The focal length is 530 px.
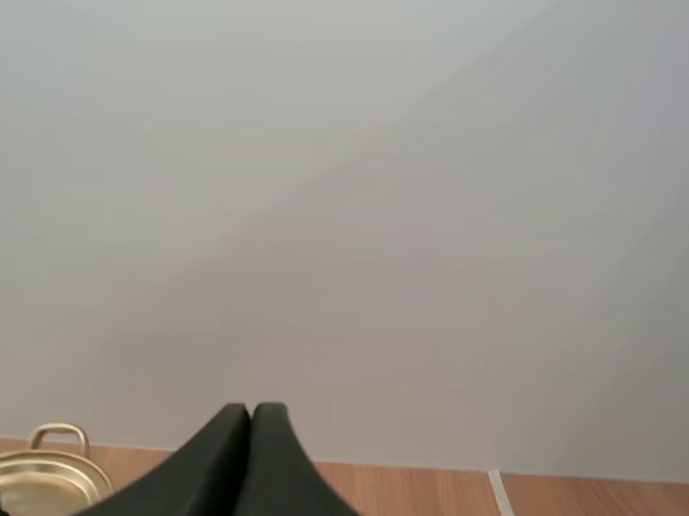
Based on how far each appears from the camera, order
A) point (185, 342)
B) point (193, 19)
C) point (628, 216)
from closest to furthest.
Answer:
point (193, 19) < point (628, 216) < point (185, 342)

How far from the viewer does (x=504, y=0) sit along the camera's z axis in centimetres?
43.0

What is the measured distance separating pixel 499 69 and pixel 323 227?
0.639 feet

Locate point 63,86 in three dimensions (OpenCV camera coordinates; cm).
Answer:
(-24.4, -14.9, 45.1)

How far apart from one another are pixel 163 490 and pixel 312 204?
0.414m

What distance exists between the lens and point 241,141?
462 mm

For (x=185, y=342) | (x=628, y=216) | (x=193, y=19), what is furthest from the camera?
(x=185, y=342)

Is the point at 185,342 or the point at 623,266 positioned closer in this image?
the point at 623,266

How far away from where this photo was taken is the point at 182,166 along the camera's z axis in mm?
469

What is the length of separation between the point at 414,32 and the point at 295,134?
0.413 ft

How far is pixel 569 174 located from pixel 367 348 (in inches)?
9.30

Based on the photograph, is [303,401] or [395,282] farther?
[303,401]

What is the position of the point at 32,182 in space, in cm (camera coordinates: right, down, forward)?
(-29.0, -7.0, 47.7)

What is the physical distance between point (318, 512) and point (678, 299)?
20.62 inches

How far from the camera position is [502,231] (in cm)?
47.9

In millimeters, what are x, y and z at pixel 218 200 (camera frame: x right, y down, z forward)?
(-114, -52, 477)

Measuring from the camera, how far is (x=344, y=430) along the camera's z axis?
0.541 metres

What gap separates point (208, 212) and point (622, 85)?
1.188ft

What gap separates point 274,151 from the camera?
0.463m

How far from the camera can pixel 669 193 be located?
1.531ft

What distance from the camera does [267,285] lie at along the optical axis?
0.499m

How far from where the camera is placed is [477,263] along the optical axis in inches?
19.18

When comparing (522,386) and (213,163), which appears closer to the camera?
(213,163)
